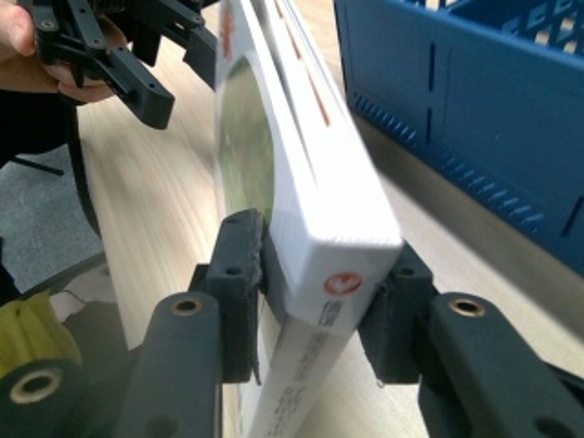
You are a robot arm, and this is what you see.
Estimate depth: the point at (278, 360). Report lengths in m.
Its depth is about 0.087 metres.
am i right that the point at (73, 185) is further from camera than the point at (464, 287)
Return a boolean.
True
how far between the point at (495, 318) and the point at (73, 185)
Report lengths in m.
Estimated: 1.782 metres.
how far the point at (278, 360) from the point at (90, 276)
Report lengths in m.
Around 0.309 metres.
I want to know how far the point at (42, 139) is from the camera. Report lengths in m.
Somewhere near 1.450 metres.
